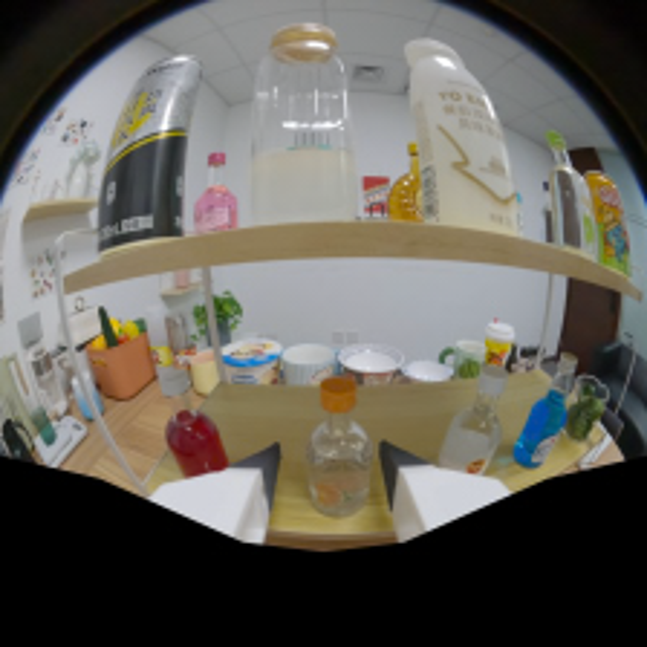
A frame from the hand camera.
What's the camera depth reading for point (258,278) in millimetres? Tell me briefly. 1952 millimetres, roughly.
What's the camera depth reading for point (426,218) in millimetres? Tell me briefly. 118 millimetres, roughly.
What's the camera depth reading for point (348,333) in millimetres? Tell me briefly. 2047 millimetres, roughly.
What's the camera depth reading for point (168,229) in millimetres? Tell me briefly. 103 millimetres, roughly.
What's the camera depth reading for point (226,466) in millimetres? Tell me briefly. 148 millimetres, roughly.
